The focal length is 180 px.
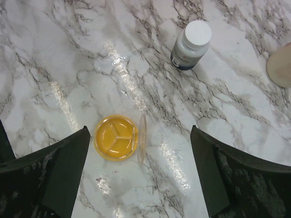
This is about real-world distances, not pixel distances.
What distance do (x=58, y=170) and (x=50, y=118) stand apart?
9.53 inches

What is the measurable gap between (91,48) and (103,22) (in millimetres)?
59

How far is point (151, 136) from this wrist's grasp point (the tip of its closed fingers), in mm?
165

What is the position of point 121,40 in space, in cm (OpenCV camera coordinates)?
(-4.6, -13.0, 33.5)

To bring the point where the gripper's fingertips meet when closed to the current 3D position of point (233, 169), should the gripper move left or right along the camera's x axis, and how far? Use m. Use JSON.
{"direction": "right", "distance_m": 0.044}

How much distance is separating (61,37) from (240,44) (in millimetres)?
342

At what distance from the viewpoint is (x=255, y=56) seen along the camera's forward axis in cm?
34.3

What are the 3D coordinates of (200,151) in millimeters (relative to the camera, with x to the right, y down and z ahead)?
(37, 29, 124)

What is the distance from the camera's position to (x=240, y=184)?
72mm

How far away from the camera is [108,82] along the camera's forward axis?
0.322 meters

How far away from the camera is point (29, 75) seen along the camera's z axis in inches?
12.47

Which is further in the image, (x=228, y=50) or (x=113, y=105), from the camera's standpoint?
(x=228, y=50)

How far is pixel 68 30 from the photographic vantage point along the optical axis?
0.333 m

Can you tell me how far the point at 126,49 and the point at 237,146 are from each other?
0.268 m

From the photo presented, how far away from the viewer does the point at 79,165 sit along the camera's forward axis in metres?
0.128

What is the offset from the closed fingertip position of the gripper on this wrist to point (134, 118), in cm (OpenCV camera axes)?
(-1.6, -0.4, 16.5)

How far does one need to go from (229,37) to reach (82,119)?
31.8 cm

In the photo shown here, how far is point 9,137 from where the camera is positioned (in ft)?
0.984

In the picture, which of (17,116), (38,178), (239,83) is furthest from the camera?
(239,83)

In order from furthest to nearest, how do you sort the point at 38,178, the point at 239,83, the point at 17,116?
the point at 239,83
the point at 17,116
the point at 38,178

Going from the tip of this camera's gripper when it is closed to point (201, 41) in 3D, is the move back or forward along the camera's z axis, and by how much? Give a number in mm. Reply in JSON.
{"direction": "forward", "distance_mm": 98}

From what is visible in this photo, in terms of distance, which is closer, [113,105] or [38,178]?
[38,178]

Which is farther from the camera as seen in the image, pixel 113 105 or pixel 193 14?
pixel 193 14

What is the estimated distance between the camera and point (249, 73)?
0.338 metres

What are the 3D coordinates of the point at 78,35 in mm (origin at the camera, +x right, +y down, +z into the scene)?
(-129, -140, 332)

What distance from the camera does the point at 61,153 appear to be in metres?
0.102

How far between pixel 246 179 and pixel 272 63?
0.338 m
